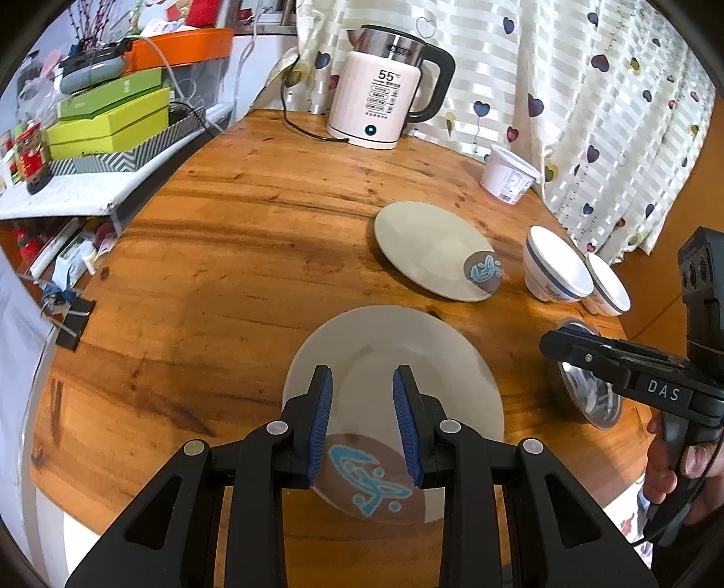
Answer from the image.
### Is the blue-and-brown emblem at (366, 476) nearer than 7 centimetres to the camera or not?
no

### What distance is the spot at pixel (196, 150) from the camera at, in centimetres? Roughly is fine.
43 centimetres

### What's the depth of the white electric kettle at (389, 104) in this frame, in centimetres? Roughly is fine.
39 centimetres

### Which is nearer to us in this shot, the spot at pixel (216, 120) or the spot at pixel (322, 239)?
the spot at pixel (322, 239)

### Estimate depth: the spot at pixel (545, 435). (Unit: centimetres) Roughly is fine.
19 centimetres

### Report the depth value at the spot at pixel (240, 323). (Unit: centimetres) Roughly is fine.
19 centimetres

### How far into the scene is the spot at pixel (202, 139), counting from the camera, in centimetres? Roughly is fine.
44 centimetres

